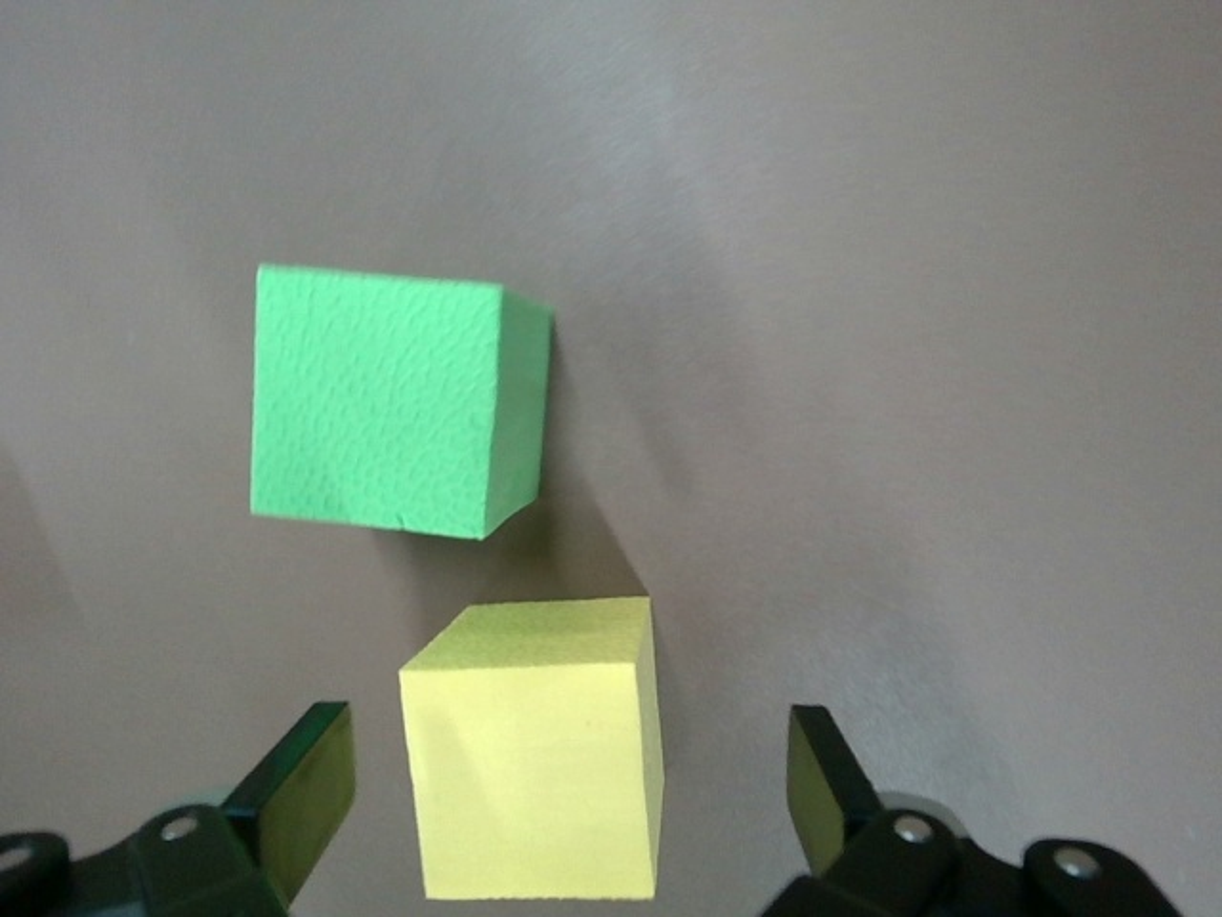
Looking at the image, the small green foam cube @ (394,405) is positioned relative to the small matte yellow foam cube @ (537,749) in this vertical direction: up.
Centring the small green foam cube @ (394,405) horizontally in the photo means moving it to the right.
